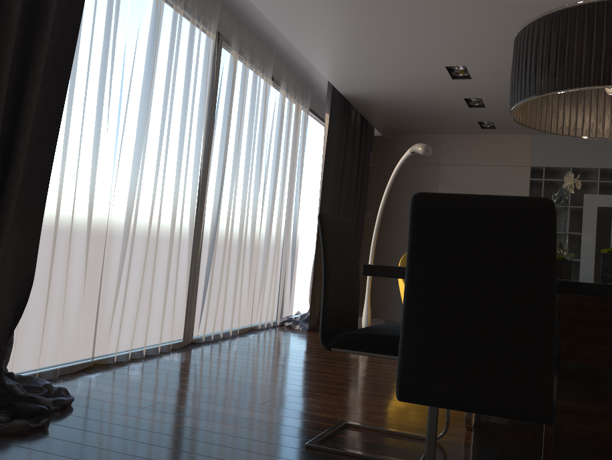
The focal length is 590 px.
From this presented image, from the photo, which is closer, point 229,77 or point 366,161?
point 229,77

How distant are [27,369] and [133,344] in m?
0.90

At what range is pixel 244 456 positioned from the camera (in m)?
2.28

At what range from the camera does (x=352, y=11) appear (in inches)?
161

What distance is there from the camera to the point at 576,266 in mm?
7052

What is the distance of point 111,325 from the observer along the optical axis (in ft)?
12.2

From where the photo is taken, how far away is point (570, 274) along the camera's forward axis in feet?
7.15

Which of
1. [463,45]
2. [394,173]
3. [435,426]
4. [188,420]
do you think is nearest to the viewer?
[435,426]

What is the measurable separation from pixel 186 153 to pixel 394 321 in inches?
168

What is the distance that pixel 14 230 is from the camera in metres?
2.89

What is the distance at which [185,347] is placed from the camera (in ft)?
15.3

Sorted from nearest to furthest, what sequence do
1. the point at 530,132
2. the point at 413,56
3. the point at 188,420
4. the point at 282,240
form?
the point at 188,420
the point at 413,56
the point at 282,240
the point at 530,132

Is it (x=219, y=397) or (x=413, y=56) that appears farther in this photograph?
(x=413, y=56)

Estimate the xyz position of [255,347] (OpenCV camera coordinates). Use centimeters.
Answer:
(-41, 95, 487)

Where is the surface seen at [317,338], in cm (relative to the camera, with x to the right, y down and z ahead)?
(11, 102, 561)

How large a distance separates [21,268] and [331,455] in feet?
5.47

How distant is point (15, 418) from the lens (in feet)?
8.51

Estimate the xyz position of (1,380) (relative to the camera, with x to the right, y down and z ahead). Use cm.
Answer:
(-126, 63, 264)

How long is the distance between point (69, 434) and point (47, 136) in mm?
1385

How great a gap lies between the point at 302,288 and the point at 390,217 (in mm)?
1607

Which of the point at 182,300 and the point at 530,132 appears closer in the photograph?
the point at 182,300

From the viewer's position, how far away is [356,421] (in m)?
2.84

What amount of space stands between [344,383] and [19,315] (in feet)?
6.01
